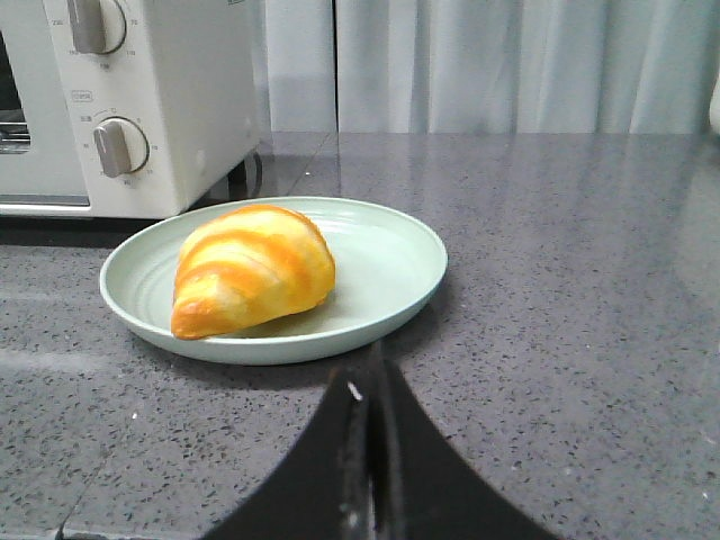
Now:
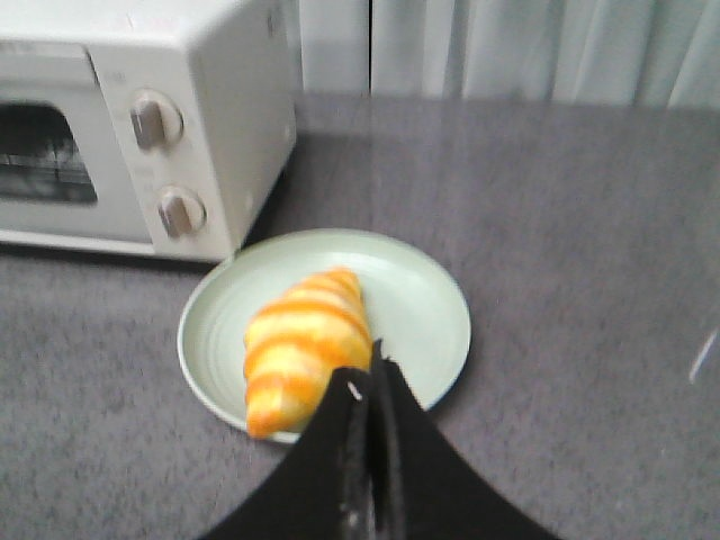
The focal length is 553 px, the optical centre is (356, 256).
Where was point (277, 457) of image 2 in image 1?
[213, 388]
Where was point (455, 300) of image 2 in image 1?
[428, 242]
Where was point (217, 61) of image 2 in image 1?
out of view
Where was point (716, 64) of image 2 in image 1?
[671, 90]
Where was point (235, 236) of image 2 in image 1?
[183, 191]
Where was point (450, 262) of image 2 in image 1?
hidden
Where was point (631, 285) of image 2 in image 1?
[621, 243]
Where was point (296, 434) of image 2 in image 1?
[236, 341]
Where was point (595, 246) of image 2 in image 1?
[577, 218]
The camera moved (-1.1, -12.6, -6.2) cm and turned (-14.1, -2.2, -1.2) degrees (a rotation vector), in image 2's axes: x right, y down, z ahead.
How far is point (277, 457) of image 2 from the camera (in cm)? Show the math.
In image 1: (213, 388)
Lens distortion: small
Corrected for the turn = (213, 388) rotated by (14.1, 2.2, 1.2) degrees = (238, 246)
Parallax in y = 246 − 457 = -211 px
Pixels from centre = 246 − 256 = -10 px
Depth = (focal length × move down − pixels from centre × move ahead) ÷ parallax = (553 × (-12.6) − (-10) × (-6.2)) ÷ (-211) = (-6967.8 − 62) ÷ (-211) = -7029.8 ÷ (-211) = 33.3 cm
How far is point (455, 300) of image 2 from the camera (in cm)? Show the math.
In image 1: (428, 242)
Lens distortion: small
Corrected for the turn = (428, 242) rotated by (14.1, 2.2, 1.2) degrees = (455, 103)
Parallax in y = 103 − 300 = -197 px
Pixels from centre = 103 − 256 = -153 px
Depth = (focal length × move down − pixels from centre × move ahead) ÷ parallax = (553 × (-12.6) − (-153) × (-6.2)) ÷ (-197) = (-6967.8 − 948.6) ÷ (-197) = -7916.4 ÷ (-197) = 40.2 cm
